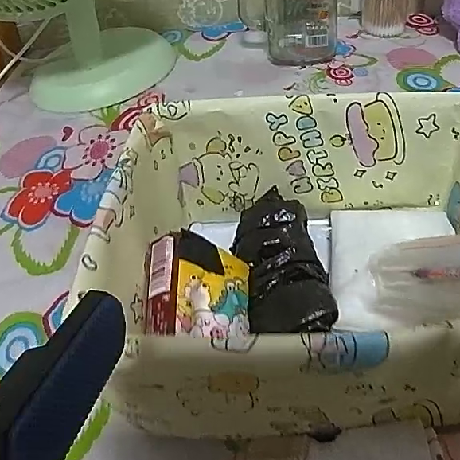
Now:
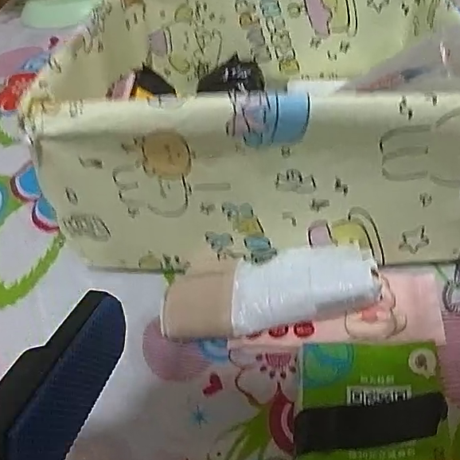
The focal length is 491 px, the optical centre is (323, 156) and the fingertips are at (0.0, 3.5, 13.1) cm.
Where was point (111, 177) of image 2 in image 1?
[173, 394]
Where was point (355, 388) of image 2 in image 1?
out of view
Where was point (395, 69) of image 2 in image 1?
out of view
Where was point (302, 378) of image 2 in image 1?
out of view
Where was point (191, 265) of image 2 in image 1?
[253, 440]
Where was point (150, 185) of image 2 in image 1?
[215, 398]
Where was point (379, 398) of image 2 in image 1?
out of view
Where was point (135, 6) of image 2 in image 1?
[162, 141]
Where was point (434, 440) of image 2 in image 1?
out of view
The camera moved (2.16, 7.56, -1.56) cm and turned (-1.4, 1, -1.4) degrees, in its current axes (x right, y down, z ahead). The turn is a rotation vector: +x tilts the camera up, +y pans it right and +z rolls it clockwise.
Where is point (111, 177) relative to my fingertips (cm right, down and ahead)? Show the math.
In image 1: (173, 394)
Lens distortion: too large to triangulate
Depth by eye ~ 17.9 cm
Right of the camera ~ -8.3 cm
Down from the camera ~ 0.8 cm
Offset = (right, down, depth) - fingertips = (-8.3, 0.8, 17.9) - (0.0, 3.5, 13.1) = (-8.3, -2.7, 4.8) cm
Between the fingers? no
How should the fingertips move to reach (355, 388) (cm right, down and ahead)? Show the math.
In image 1: out of view, so can't triangulate
Depth by eye ~ 16.1 cm
Right of the camera ~ 1.1 cm
Down from the camera ~ 8.3 cm
Offset = (right, down, depth) - fingertips = (1.1, 8.3, 16.1) - (0.0, 3.5, 13.1) = (1.1, 4.8, 3.0) cm
Between the fingers? no
